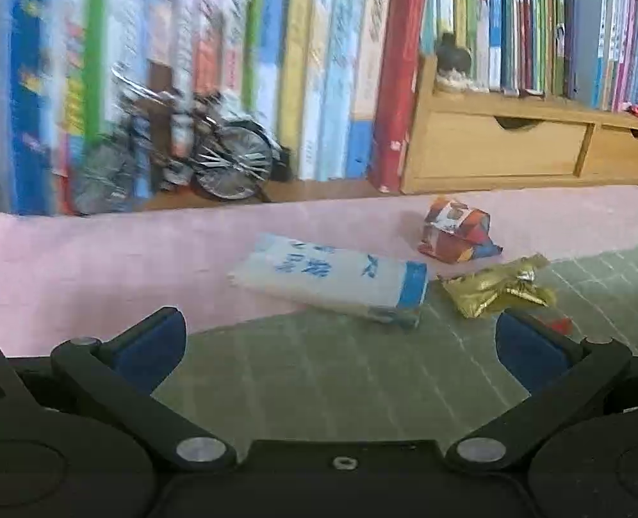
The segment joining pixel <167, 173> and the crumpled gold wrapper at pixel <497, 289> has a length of twenty-six centimetres.
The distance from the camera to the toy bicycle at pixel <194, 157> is thirty-eight centimetres.
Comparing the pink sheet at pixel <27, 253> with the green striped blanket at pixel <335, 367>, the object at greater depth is the pink sheet.
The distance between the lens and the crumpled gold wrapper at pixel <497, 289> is twenty-nine centimetres.
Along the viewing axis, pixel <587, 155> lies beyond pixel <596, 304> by twenty centimetres.
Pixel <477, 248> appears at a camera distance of thirty-four centimetres.
